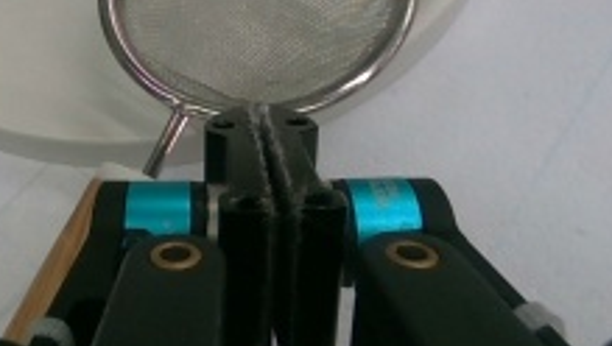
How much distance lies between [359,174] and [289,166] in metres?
0.062

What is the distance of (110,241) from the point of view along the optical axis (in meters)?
0.078

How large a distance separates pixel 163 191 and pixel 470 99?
98 millimetres

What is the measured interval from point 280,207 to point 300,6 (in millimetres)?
73

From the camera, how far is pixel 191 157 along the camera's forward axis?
140mm

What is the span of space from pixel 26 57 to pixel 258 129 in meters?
0.082

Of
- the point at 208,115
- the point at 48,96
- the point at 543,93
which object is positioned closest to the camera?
the point at 208,115

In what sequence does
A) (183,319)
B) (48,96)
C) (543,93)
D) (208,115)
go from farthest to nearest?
1. (543,93)
2. (48,96)
3. (208,115)
4. (183,319)

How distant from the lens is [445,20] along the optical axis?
0.536 ft

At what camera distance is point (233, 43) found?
5.40 inches

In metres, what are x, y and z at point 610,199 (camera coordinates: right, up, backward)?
(0.066, -0.005, -0.148)

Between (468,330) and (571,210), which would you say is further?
(571,210)

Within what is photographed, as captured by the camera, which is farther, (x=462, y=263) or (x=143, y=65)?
(x=143, y=65)

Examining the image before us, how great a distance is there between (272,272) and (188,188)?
0.017m

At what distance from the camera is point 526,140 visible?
0.506ft

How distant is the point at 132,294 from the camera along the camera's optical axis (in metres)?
0.062

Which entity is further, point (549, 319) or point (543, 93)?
point (543, 93)

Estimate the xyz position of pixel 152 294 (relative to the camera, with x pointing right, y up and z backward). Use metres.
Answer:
(-0.016, -0.013, -0.062)

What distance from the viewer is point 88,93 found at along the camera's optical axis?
0.458 ft

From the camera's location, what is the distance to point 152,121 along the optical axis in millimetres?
137

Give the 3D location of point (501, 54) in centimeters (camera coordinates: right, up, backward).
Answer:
(4.9, 3.1, -16.5)

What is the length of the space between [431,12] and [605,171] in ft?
0.175

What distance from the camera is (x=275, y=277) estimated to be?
8.2 cm
